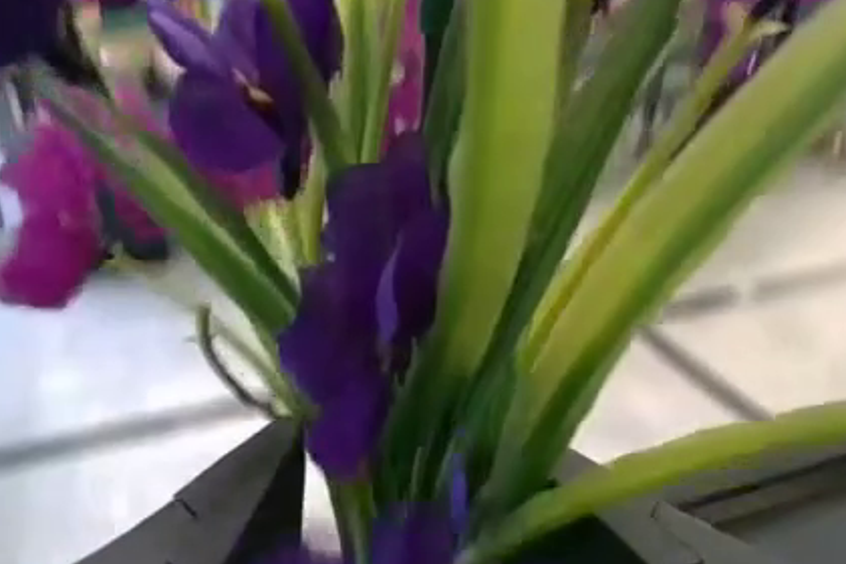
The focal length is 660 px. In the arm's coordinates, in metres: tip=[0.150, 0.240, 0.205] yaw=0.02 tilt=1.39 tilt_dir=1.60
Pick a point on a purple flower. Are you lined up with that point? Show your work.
Purple flower: at (365, 315)
Where the gripper would land, going straight down: (405, 452)
Offset right in the image: about -0.005 m
Offset up in the image: about -0.006 m (measured parallel to the ground, though from here the point appears above the landing spot)
Image right, in the arm's axes = (cos(yaw), sin(yaw)) = (cos(0.02), sin(0.02)) = (1.000, 0.020)
Image up, in the arm's axes = (-sin(yaw), cos(yaw)) = (-0.020, 1.000)
Move = offset right * image right + offset up * image up = -0.005 * (1.000, 0.020) + (-0.006) * (-0.020, 1.000) = (-0.005, -0.006) m
Target = tip + move = (0.150, 0.240) + (-0.005, -0.006) = (0.145, 0.234) m
Distance to move = sqrt((-0.005)^2 + (-0.006)^2) = 0.008 m
Lined up (within 0.02 m)? 0.008 < 0.02, so yes
